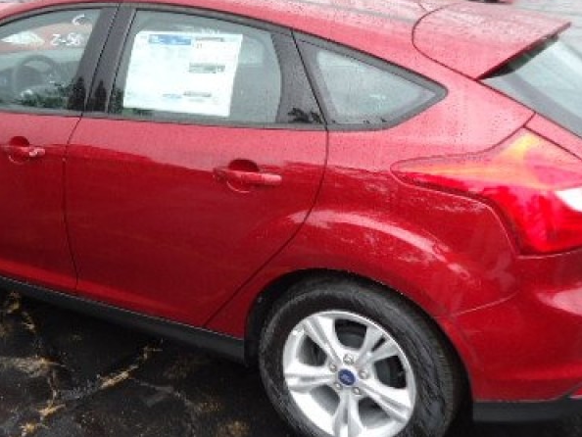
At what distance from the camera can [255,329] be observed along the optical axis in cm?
268

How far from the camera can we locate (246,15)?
2.56 meters

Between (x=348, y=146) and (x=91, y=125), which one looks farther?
(x=91, y=125)

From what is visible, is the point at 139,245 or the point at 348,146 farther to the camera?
the point at 139,245

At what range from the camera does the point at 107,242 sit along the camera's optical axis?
2804mm

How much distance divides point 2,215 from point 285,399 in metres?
1.43

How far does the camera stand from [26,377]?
2984mm

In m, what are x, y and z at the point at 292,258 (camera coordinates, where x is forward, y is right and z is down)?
(2.41, 0.00, 0.13)

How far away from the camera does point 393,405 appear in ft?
8.03

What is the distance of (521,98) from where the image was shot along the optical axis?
2292 millimetres

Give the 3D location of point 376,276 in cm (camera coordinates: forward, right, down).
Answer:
(228, 26, 18)

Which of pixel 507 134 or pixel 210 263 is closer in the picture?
pixel 507 134

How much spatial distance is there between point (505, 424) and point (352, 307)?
84 centimetres

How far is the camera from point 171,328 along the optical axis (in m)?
2.82

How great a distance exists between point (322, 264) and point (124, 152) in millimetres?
863

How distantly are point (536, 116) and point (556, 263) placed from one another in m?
0.45

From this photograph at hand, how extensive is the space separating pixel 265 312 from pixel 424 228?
2.36 feet

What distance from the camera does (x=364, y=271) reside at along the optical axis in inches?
90.3

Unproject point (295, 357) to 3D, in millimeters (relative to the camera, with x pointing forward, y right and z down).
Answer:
(2563, 12, 476)

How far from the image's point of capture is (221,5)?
262cm

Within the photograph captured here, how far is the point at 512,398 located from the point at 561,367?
173mm
